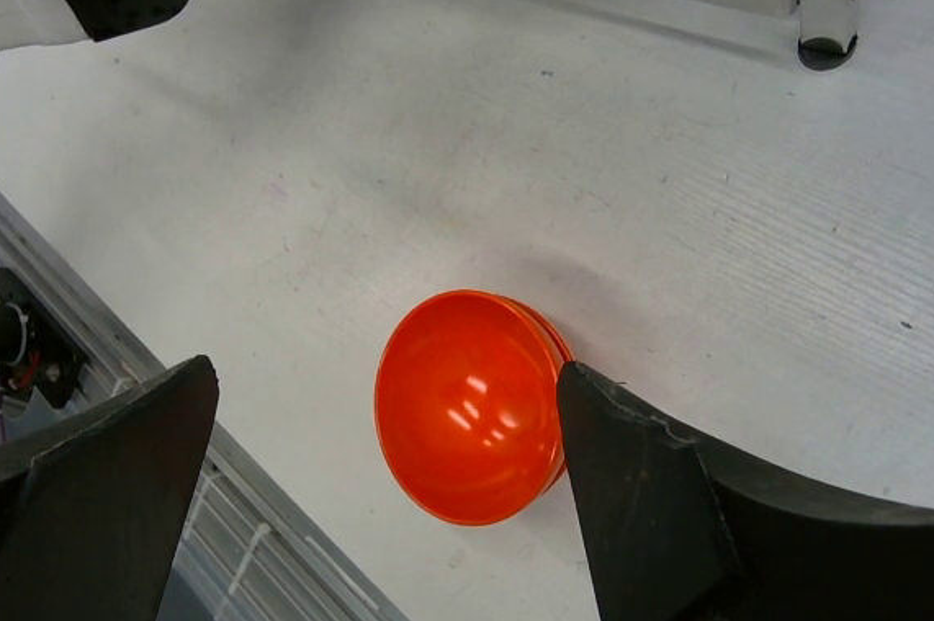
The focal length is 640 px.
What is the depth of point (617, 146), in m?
0.35
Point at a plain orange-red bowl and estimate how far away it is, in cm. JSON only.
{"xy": [468, 430], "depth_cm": 33.2}
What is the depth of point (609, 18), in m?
0.36
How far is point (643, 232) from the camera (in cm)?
34.3
